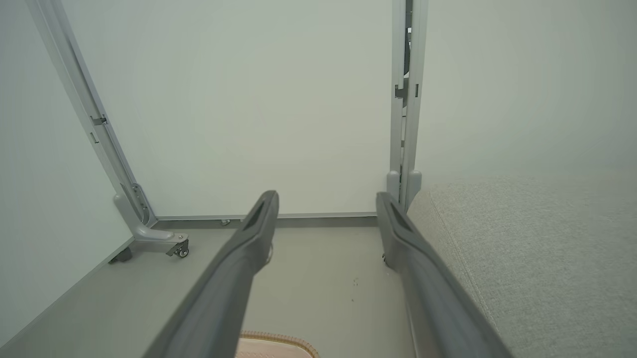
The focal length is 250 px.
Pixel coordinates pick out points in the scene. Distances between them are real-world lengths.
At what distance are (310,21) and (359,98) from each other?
0.786 feet

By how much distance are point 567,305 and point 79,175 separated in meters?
1.071

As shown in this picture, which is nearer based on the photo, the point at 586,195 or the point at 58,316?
the point at 586,195

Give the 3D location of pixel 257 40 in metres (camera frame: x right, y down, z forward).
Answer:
(-0.163, -0.382, 0.669)

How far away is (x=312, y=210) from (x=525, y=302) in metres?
0.689

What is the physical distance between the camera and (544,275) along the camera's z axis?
255mm

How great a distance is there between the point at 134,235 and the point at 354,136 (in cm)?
85.1

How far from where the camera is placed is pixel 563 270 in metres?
0.254

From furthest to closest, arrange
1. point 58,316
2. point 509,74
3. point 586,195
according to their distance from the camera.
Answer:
point 58,316 > point 509,74 > point 586,195

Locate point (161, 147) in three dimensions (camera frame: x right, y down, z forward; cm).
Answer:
(-54.7, -10.7, 85.2)

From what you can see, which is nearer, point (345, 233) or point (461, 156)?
point (461, 156)

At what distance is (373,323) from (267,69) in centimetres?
72.9

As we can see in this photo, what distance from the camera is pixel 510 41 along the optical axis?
0.593 meters

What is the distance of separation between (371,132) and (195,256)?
2.446 ft

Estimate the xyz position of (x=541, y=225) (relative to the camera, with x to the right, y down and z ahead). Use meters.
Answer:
(0.300, 0.063, 0.316)

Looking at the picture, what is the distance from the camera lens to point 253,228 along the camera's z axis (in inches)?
3.50

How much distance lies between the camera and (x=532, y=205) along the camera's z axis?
1.165 feet

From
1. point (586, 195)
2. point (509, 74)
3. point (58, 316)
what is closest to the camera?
point (586, 195)

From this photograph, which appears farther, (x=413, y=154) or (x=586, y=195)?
(x=413, y=154)

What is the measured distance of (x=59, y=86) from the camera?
648 millimetres

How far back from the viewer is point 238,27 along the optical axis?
2.163 feet

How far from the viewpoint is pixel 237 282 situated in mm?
73

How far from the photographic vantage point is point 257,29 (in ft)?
2.154
